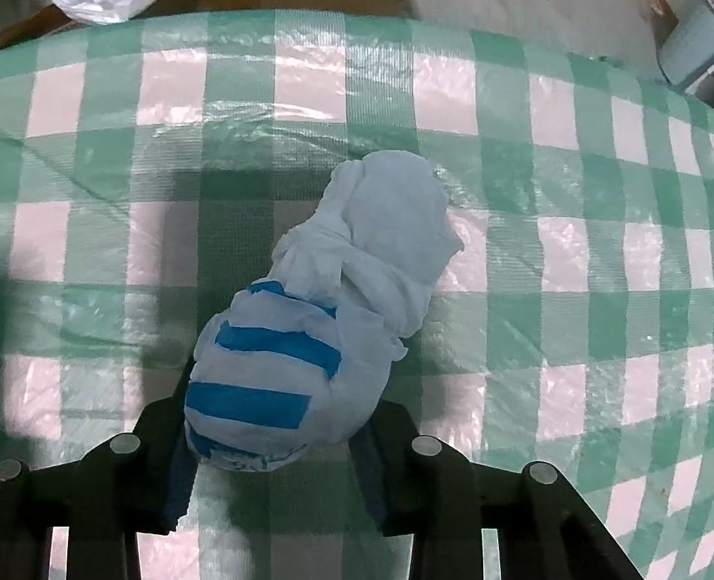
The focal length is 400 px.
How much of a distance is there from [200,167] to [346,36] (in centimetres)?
8.5

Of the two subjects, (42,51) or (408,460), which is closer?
(408,460)

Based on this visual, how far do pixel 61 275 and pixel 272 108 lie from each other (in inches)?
4.45

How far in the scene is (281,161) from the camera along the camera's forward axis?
0.152 m

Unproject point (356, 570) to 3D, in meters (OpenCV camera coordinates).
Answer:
(0.006, 0.121, 0.145)

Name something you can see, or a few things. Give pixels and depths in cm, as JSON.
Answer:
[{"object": "green checked tablecloth", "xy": [586, 237], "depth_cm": 17.6}]

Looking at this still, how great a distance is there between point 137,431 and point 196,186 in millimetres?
104

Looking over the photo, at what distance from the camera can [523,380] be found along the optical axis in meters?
0.167

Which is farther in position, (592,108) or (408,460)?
(592,108)

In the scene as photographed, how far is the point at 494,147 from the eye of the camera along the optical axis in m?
0.167

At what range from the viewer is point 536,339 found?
170mm

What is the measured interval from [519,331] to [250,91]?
0.504 feet

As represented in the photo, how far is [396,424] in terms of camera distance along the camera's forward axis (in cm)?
9.0

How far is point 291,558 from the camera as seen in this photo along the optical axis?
0.141 meters

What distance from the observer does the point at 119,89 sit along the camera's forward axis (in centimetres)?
13.7

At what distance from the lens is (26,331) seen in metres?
0.126

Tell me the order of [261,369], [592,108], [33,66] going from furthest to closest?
[592,108], [33,66], [261,369]

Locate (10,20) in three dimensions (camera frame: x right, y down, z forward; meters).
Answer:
(-0.526, -0.437, 0.350)
